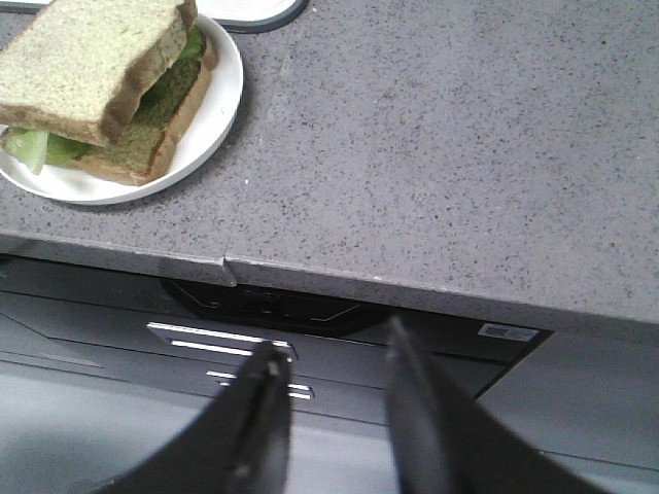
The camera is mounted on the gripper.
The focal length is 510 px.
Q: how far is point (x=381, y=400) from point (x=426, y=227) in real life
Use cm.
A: 55.6
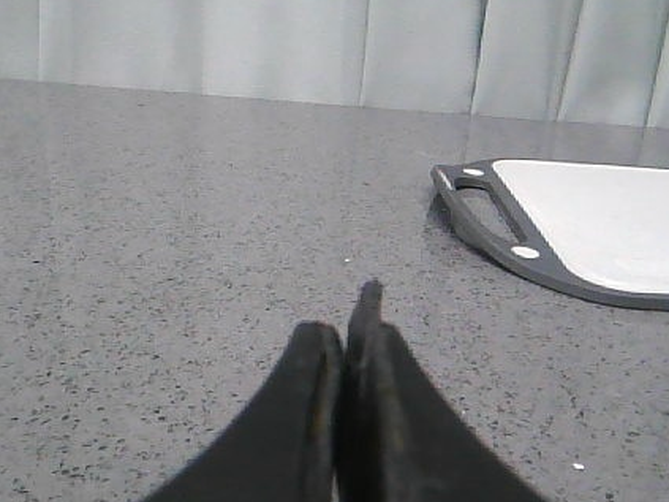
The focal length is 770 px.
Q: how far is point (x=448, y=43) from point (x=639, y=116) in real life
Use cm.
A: 22.4
